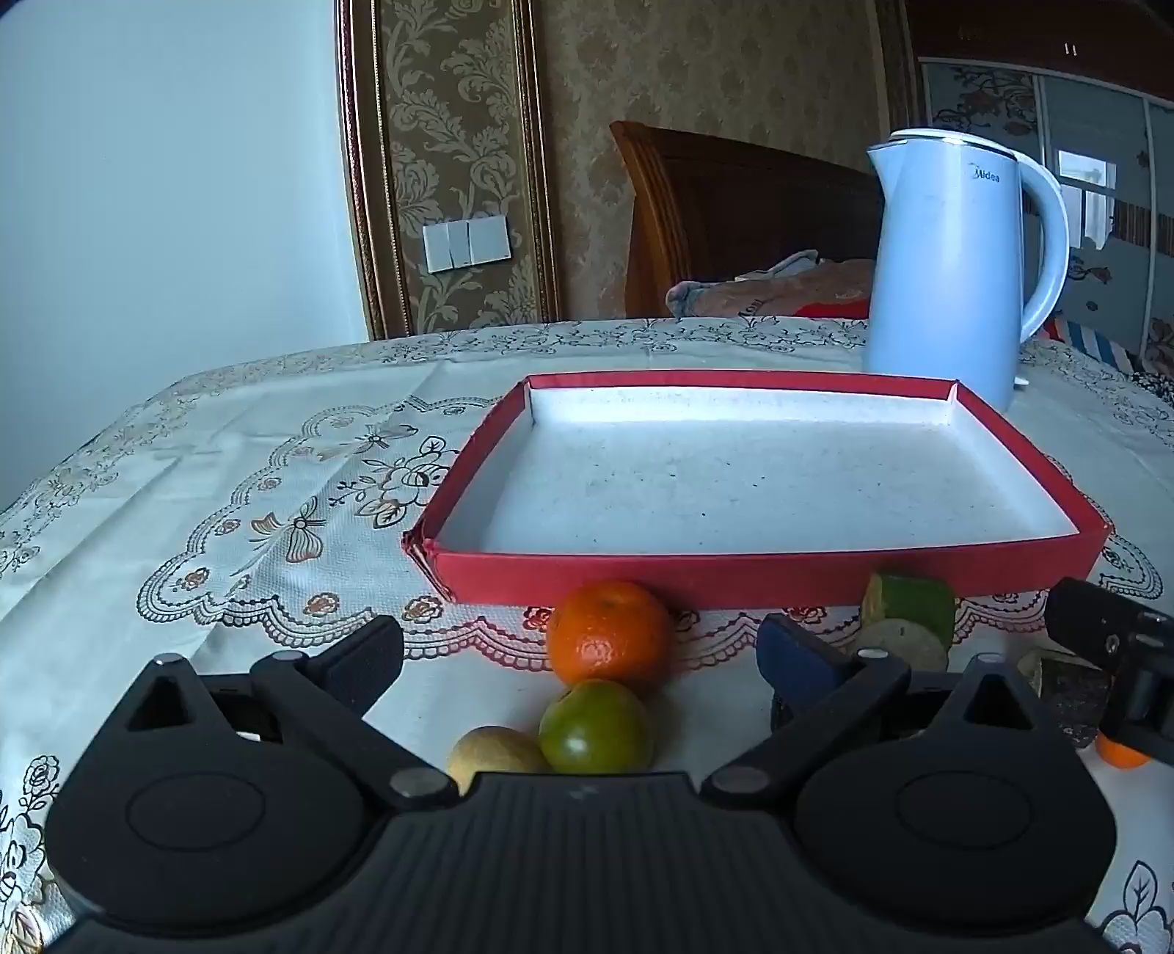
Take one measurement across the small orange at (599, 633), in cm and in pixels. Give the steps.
Real span: about 4.2 cm
Opposite edges: (546, 628), (673, 641)
Span in the image = sqrt((673 - 546)^2 + (641 - 628)^2) = 128 px
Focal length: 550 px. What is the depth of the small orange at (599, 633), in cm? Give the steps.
Distance from the camera = focal length * real span / span in the image = 550 * 4.2 / 128 = 18.0 cm
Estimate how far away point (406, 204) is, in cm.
85.1
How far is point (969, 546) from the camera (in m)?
0.18
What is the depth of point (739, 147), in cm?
132.4
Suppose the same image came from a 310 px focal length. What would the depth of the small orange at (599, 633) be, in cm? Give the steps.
Distance from the camera = focal length * real span / span in the image = 310 * 4.2 / 128 = 10.2 cm
